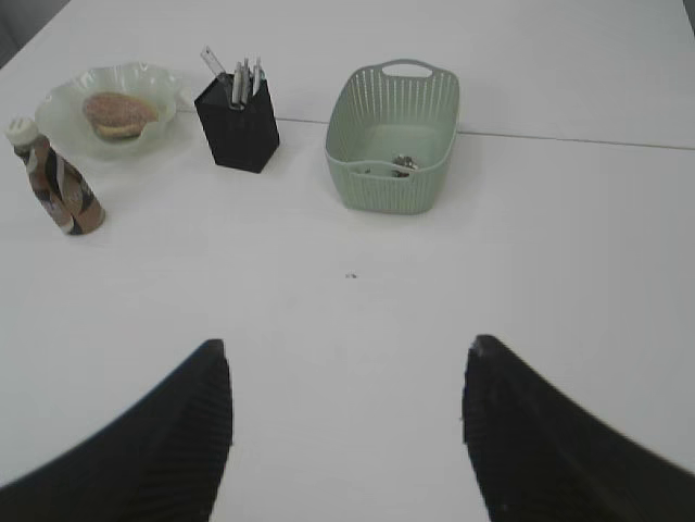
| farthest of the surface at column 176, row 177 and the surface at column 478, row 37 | the surface at column 478, row 37 |
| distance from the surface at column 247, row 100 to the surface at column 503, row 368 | 62.7 cm |
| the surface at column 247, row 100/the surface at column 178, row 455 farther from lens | the surface at column 247, row 100 |
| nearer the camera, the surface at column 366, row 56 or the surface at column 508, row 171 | the surface at column 508, row 171 |
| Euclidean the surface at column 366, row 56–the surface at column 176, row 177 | 38.6 cm |
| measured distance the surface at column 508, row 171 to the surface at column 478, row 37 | 32.4 cm |
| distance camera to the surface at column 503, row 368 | 10.0 cm |
